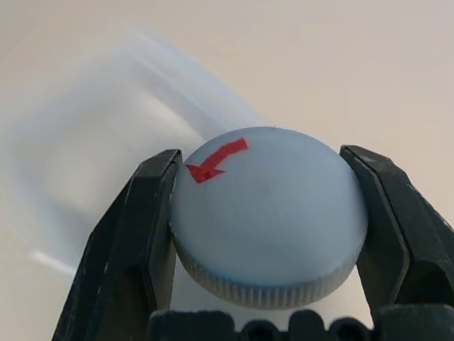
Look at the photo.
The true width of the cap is 0.048m.
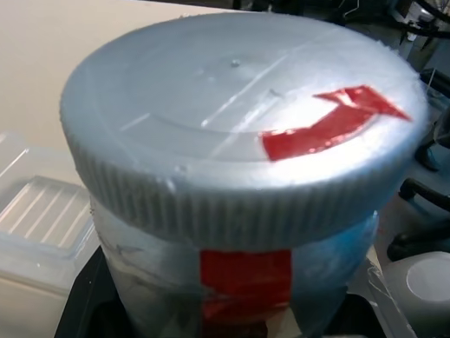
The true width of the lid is 0.058m.
